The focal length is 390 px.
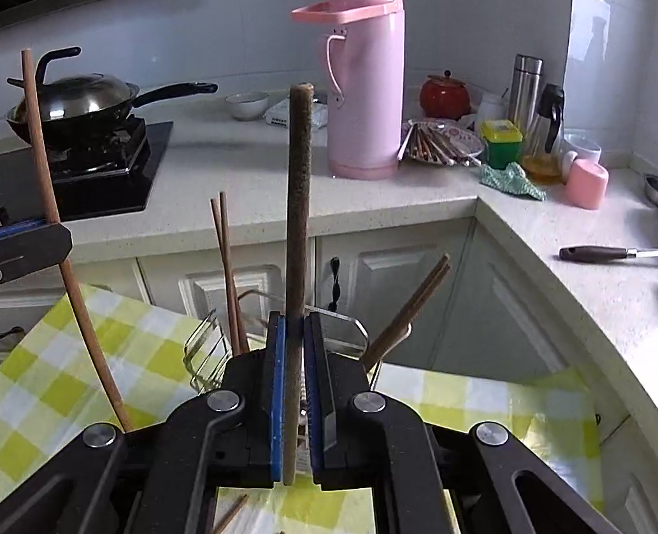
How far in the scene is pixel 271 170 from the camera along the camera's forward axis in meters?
0.697

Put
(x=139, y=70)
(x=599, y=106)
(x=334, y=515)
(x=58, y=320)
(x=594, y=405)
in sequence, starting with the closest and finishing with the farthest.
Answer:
1. (x=334, y=515)
2. (x=594, y=405)
3. (x=58, y=320)
4. (x=599, y=106)
5. (x=139, y=70)

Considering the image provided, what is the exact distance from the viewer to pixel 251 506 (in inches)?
13.24

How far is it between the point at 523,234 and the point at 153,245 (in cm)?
55.4

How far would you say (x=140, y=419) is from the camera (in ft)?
1.318

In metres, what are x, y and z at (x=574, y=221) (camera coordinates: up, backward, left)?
(0.067, -0.576, -0.423)

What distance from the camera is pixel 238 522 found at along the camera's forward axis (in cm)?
32.2

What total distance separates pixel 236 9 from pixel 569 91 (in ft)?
2.721

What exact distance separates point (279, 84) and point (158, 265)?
665 mm

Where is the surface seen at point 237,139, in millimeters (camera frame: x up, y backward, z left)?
(280, -819, 199)

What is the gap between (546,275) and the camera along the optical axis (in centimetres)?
48.7

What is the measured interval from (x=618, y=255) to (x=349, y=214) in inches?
16.92

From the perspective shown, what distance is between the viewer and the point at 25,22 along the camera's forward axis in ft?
2.207

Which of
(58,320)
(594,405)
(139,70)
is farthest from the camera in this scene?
(139,70)

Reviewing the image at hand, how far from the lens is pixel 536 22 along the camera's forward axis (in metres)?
0.628

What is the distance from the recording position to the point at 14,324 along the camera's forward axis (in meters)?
0.603

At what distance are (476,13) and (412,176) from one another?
562mm

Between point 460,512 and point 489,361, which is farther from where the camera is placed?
point 489,361

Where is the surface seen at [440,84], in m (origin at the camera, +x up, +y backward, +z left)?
(0.459, -0.904, -0.297)

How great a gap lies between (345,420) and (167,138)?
89.3 cm

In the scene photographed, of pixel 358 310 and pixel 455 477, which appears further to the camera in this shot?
pixel 358 310

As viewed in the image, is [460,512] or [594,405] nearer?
[460,512]

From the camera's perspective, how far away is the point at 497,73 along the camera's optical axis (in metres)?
0.809
